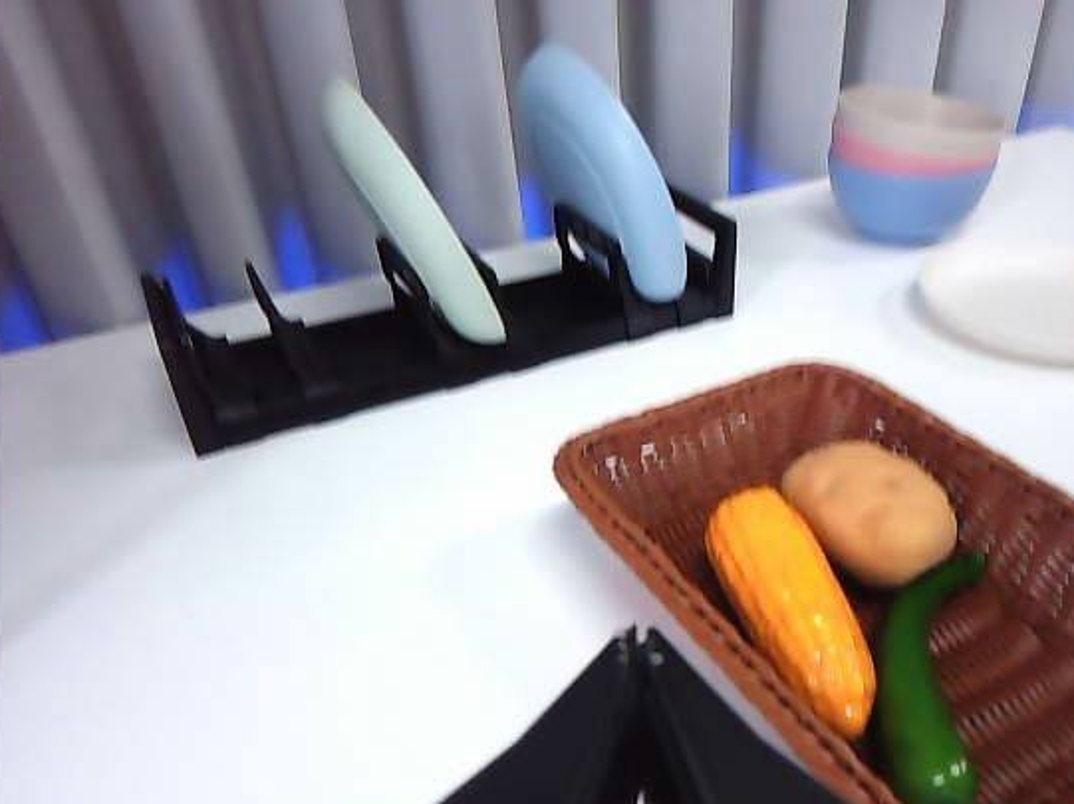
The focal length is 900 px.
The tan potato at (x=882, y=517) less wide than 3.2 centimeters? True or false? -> false
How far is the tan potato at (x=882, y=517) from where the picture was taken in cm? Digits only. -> 39.9
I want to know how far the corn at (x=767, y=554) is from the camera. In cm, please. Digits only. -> 39.2
